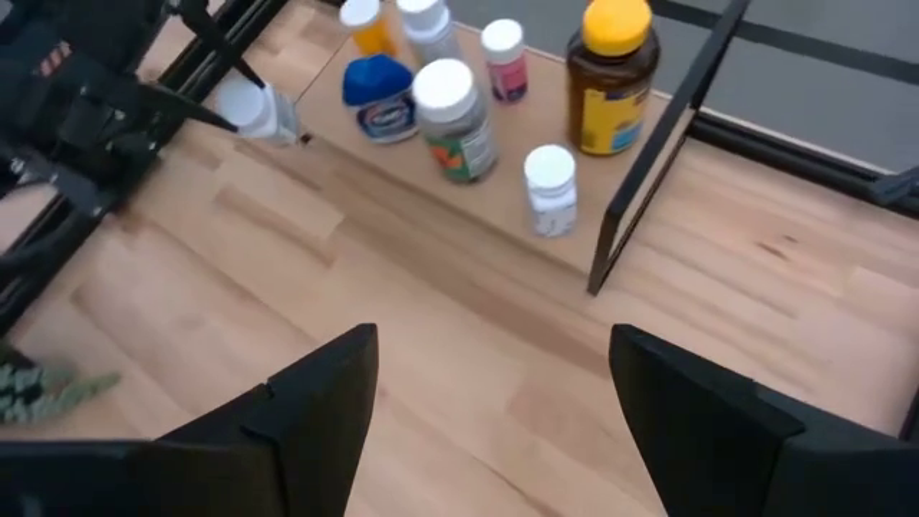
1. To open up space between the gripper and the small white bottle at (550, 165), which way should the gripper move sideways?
left
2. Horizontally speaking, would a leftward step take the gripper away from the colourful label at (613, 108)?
yep
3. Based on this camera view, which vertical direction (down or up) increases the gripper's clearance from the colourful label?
down
